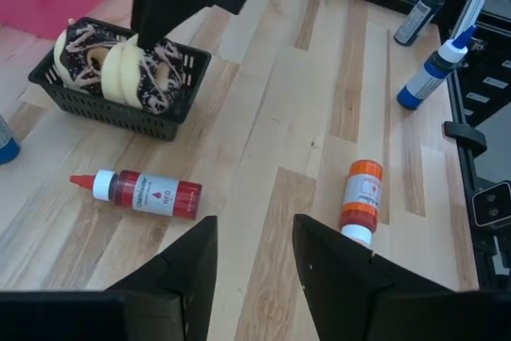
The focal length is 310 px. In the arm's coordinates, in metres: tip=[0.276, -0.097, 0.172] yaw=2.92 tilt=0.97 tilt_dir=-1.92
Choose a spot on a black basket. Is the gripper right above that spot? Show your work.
Black basket: pixel (82, 104)
Spot straight below the gripper: (204, 318)
Error right in the picture ≈ -0.138 m
Error up in the picture ≈ 0.187 m
Picture right, in the arm's axes = (cos(yaw), sin(yaw)) = (cos(2.92), sin(2.92)) = (-0.976, 0.220)
Picture up, in the arm's axes = (-sin(yaw), cos(yaw)) = (-0.220, -0.976)
Move = error right × picture right + error up × picture up = -0.138 × (-0.976, 0.220) + 0.187 × (-0.220, -0.976) = (0.094, -0.213) m
Goal = tip + move = (0.276, -0.097) + (0.094, -0.213) = (0.370, -0.310) m
Length of the move = √(0.094² + (-0.213)²) = 0.233 m
Lined up (within 0.02 m)? 0.233 ≥ 0.02, so no
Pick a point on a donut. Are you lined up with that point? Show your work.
Donut: pixel (84, 43)
Spot straight below the gripper: (204, 318)
Error right in the picture ≈ -0.143 m
Error up in the picture ≈ 0.239 m
Picture right, in the arm's axes = (cos(yaw), sin(yaw)) = (cos(2.92), sin(2.92)) = (-0.976, 0.220)
Picture up, in the arm's axes = (-sin(yaw), cos(yaw)) = (-0.220, -0.976)
Move = error right × picture right + error up × picture up = -0.143 × (-0.976, 0.220) + 0.239 × (-0.220, -0.976) = (0.087, -0.265) m
Goal = tip + move = (0.276, -0.097) + (0.087, -0.265) = (0.363, -0.362) m
Length of the move = √(0.087² + (-0.265)²) = 0.279 m
Lined up (within 0.02 m)? 0.279 ≥ 0.02, so no
